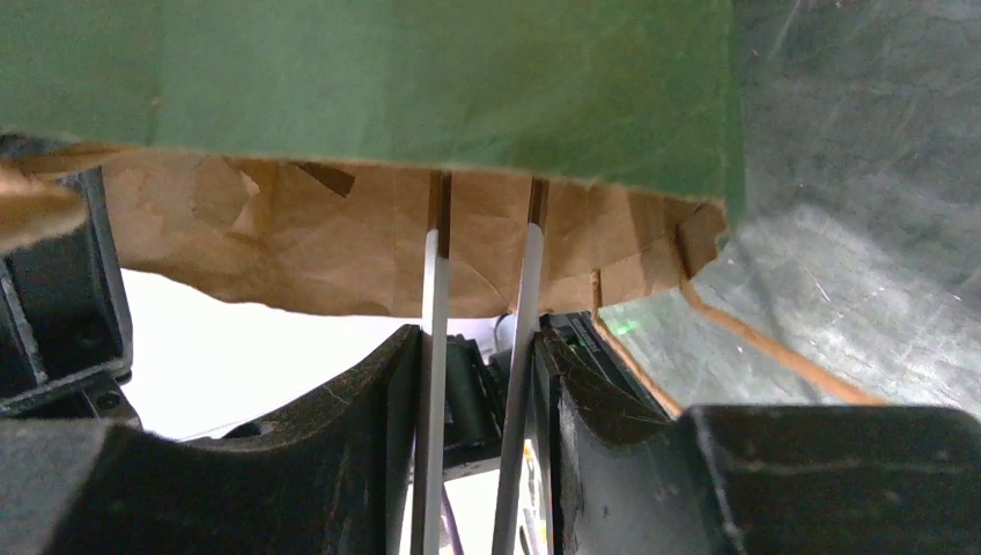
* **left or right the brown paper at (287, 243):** left
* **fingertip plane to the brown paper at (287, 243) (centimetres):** 7
